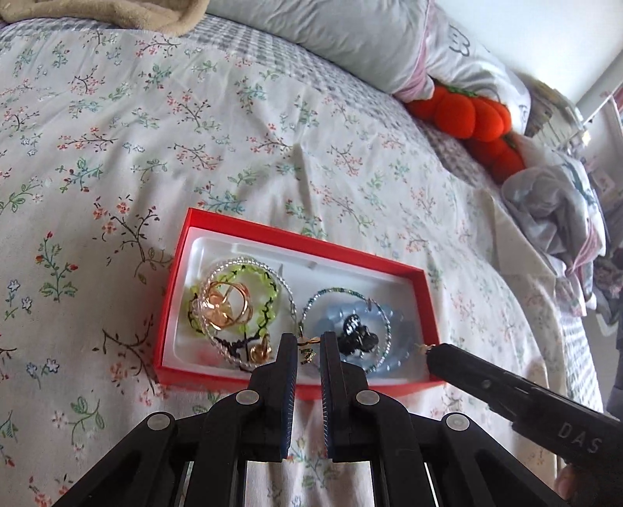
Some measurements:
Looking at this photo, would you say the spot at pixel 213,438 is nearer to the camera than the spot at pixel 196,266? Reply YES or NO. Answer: YES
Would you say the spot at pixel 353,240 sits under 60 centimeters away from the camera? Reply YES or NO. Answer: YES
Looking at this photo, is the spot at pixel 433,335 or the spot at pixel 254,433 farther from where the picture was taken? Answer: The spot at pixel 433,335
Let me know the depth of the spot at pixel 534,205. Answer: 57.0 centimeters
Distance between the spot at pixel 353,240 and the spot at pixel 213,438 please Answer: 23.9 centimeters
